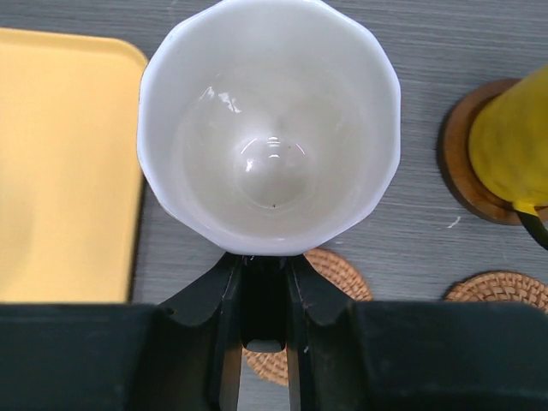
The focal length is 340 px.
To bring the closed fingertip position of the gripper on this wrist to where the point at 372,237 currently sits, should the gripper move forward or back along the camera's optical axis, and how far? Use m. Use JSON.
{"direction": "forward", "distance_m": 0.096}

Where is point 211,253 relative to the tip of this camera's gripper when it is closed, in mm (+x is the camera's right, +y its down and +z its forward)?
(-39, 14, 94)

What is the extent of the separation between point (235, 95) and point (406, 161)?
17.5 cm

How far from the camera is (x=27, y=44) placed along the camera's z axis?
0.816 feet

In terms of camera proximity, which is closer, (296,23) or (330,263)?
(296,23)

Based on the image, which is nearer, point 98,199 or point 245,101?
point 245,101

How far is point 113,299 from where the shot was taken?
23.6cm

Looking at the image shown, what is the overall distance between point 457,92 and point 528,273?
146mm

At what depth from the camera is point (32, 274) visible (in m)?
0.24

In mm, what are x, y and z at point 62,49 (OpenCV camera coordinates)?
(-155, -120, 249)

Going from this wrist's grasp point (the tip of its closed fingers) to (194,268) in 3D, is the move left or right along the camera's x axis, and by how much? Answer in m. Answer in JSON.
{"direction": "left", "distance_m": 0.052}

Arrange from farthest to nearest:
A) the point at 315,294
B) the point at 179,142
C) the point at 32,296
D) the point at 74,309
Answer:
the point at 32,296 → the point at 179,142 → the point at 315,294 → the point at 74,309

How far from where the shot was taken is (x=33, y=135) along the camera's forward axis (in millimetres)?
246

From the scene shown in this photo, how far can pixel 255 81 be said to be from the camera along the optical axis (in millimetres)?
116

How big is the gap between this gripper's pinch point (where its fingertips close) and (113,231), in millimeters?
142

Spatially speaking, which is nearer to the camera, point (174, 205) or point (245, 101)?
point (174, 205)

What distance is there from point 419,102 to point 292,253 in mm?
213

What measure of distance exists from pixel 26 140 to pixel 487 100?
342mm

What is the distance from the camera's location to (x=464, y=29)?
262 millimetres

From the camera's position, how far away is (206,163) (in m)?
0.12

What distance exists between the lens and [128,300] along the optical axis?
0.24 metres

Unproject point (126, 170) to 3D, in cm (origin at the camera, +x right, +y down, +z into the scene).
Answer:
(-10.4, -2.8, 24.4)

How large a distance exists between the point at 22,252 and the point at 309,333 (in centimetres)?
24.8

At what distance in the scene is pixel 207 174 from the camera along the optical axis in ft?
0.40

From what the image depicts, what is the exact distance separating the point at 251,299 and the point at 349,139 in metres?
0.06

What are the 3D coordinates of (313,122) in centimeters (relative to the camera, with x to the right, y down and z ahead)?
(1.6, -3.2, 12.4)

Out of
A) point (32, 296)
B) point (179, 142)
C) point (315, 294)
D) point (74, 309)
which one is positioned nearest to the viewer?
point (74, 309)
